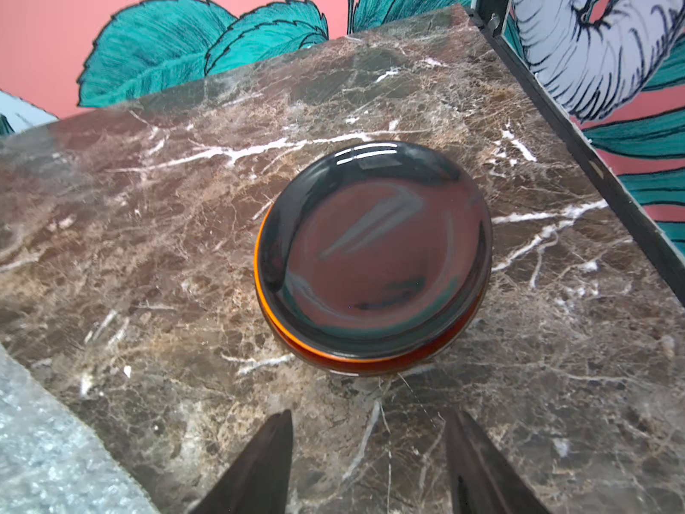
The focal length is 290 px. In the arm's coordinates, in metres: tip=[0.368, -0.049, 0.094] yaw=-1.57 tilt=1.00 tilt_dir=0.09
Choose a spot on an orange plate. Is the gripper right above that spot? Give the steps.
Orange plate: at (269, 306)
Going straight down, the gripper lands at: (383, 436)
Error right in the image ≈ -0.065 m
Error up in the image ≈ 0.062 m
Image right, in the arm's axes = (cos(yaw), sin(yaw)) = (cos(-1.57), sin(-1.57)) = (0.001, -1.000)
Image up, in the arm's axes = (-sin(yaw), cos(yaw)) = (1.000, 0.001)
Move = error right · image right + error up · image up = -0.065 · (0.001, -1.000) + 0.062 · (1.000, 0.001) = (0.062, 0.065) m
Goal = tip + move = (0.368, -0.049) + (0.062, 0.065) = (0.430, 0.016) m
Distance to move = √(0.062² + 0.065²) = 0.090 m
Lined up (within 0.02 m)? 0.090 ≥ 0.02, so no
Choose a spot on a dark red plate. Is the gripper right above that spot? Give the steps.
Dark red plate: at (335, 365)
Going straight down, the gripper lands at: (383, 436)
Error right in the image ≈ -0.024 m
Error up in the image ≈ 0.031 m
Image right, in the arm's axes = (cos(yaw), sin(yaw)) = (cos(-1.57), sin(-1.57)) = (0.001, -1.000)
Image up, in the arm's axes = (-sin(yaw), cos(yaw)) = (1.000, 0.001)
Move = error right · image right + error up · image up = -0.024 · (0.001, -1.000) + 0.031 · (1.000, 0.001) = (0.031, 0.024) m
Goal = tip + move = (0.368, -0.049) + (0.031, 0.024) = (0.399, -0.025) m
Distance to move = √(0.031² + 0.024²) = 0.039 m
Lined up (within 0.02 m)? 0.039 ≥ 0.02, so no
